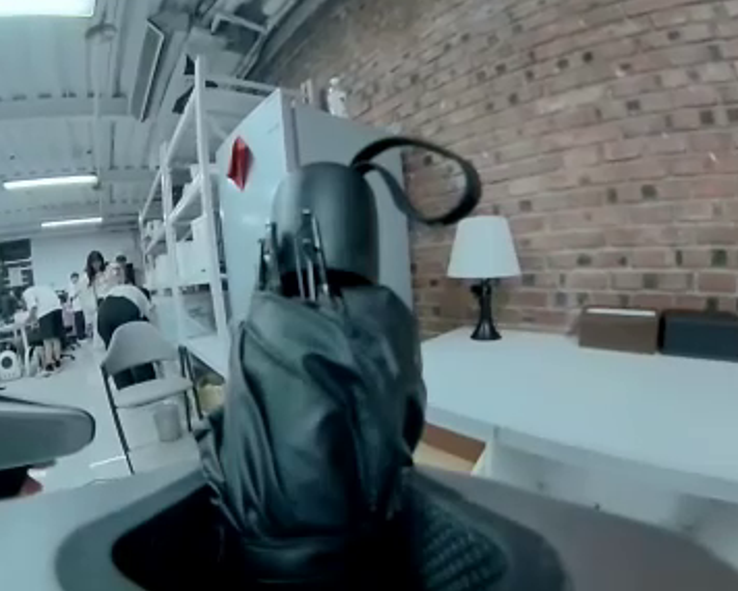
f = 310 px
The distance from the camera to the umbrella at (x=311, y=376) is 7 cm.
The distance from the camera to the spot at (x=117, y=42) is 150 cm.
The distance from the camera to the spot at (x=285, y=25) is 165 cm.
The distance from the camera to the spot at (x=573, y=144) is 83 cm.
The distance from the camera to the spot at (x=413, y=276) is 130 cm.
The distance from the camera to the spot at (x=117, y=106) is 210 cm.
